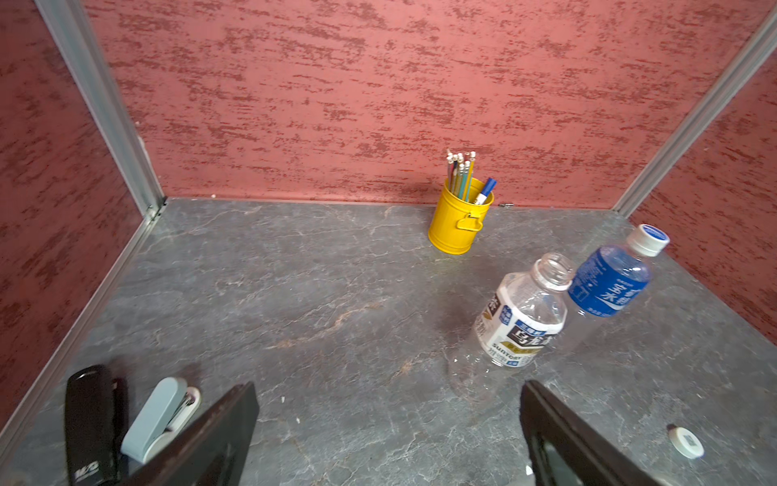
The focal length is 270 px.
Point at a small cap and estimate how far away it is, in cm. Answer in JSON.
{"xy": [686, 442], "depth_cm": 35.0}
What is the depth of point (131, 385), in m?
0.303
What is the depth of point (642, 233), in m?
0.308
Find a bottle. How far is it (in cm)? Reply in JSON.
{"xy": [522, 318], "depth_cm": 24.2}
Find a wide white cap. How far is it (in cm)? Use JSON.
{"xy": [646, 240], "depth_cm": 30.6}
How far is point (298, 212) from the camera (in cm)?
55.4
